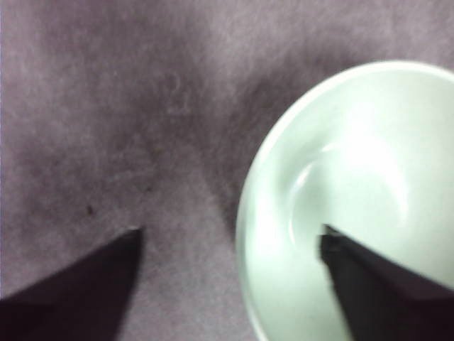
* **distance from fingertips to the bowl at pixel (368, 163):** 0.093 m
